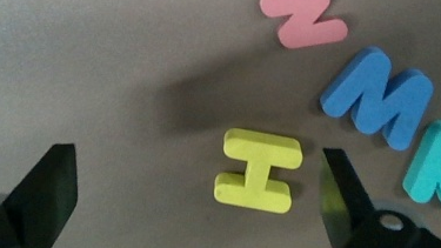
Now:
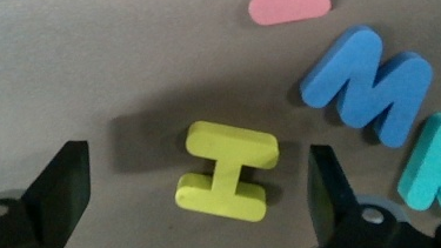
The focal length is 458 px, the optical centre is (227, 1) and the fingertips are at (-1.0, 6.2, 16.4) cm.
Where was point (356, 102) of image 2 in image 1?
[368, 113]
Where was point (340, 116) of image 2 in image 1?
[354, 124]
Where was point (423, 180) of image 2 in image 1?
[424, 177]
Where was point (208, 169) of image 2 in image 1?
[241, 168]
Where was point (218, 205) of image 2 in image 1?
[250, 199]
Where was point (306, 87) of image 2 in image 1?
[326, 100]
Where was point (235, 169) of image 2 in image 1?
[265, 169]
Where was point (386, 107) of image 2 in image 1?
[393, 116]
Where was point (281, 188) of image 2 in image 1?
[304, 184]
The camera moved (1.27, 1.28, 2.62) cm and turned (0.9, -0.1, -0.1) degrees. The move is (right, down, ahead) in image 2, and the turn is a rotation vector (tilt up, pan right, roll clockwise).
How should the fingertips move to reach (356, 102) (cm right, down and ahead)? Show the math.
Same point in image 1: (368, 113)
Lens distortion: small
Corrected for the turn = (368, 113) rotated by (-0.9, 0.1, 0.1) degrees = (369, 121)
Shift in y = 121 − 102 = 19 px
Pixels from centre = 121 − 1 = 120 px
Depth = (focal length × move down − pixels from centre × move ahead) / shift = (458 × 1.28 − 120 × 2.62) / 19 = (586.24 − 314.4) / 19 = 271.84 / 19 = 14.3 cm
Right of the camera = (x − centre x) × depth / focal length = (356 − 227) × 14.3 / 458 = 4.0 cm
Down from the camera = (y − centre y) × depth / focal length = (102 − 1) × 14.3 / 458 = 3.2 cm
From the fingertips = (right, down, depth) − fingertips = (4.0, 3.2, 14.3) − (-1.0, 6.2, 16.4) = (5.0, -3.0, -2.1) cm
Would the fingertips close on that exact spot? no
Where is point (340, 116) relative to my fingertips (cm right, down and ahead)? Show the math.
Same point in image 1: (354, 124)
Lens distortion: small
Corrected for the turn = (354, 124) rotated by (-0.9, 0.1, 0.1) degrees = (355, 132)
Shift in y = 132 − 116 = 16 px
Pixels from centre = 132 − 1 = 131 px
Depth = (focal length × move down − pixels from centre × move ahead) / shift = (458 × 1.28 − 131 × 2.62) / 16 = (586.24 − 343.22) / 16 = 243.02 / 16 = 15.2 cm
Right of the camera = (x − centre x) × depth / focal length = (340 − 227) × 15.2 / 458 = 3.8 cm
Down from the camera = (y − centre y) × depth / focal length = (116 − 1) × 15.2 / 458 = 3.8 cm
From the fingertips = (right, down, depth) − fingertips = (3.8, 3.8, 15.2) − (-1.0, 6.2, 16.4) = (4.8, -2.4, -1.2) cm
Would the fingertips close on that exact spot? no
